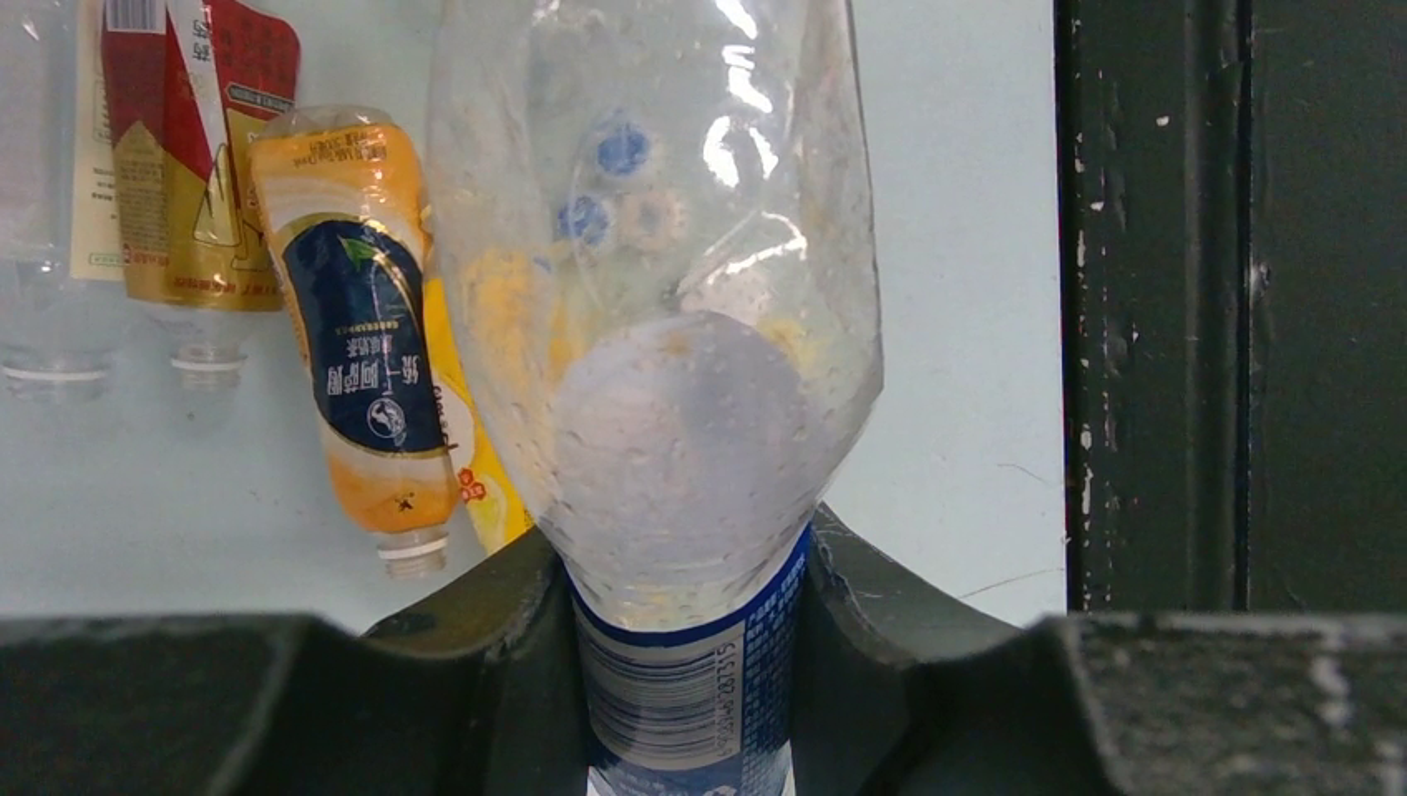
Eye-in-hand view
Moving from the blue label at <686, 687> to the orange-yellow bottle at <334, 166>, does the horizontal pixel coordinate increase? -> no
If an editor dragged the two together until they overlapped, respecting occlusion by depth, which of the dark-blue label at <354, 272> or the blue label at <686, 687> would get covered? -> the dark-blue label
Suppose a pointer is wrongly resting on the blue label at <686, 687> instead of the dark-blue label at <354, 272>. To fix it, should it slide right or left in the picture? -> left
